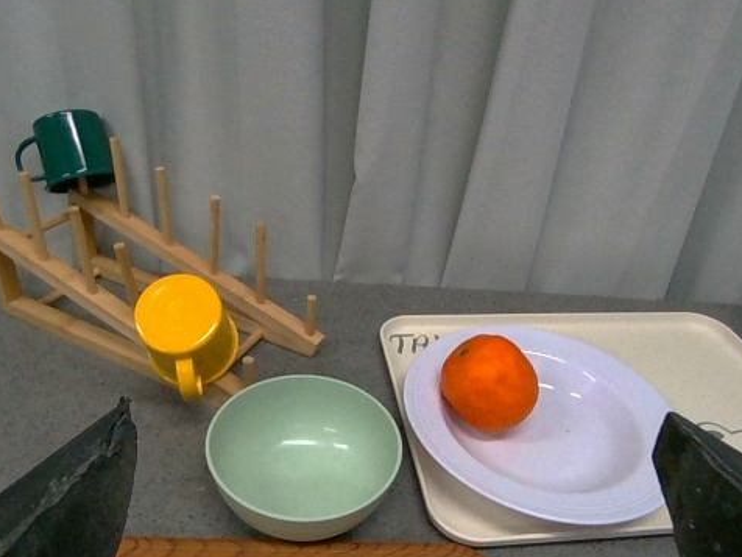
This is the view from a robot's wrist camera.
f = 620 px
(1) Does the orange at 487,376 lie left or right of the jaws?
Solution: Should be right.
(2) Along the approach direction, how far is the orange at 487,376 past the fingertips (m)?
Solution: 0.315 meters along the approach axis.
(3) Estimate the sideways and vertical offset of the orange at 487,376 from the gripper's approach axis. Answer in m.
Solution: Move the gripper 0.110 meters to the right and 0.213 meters down.
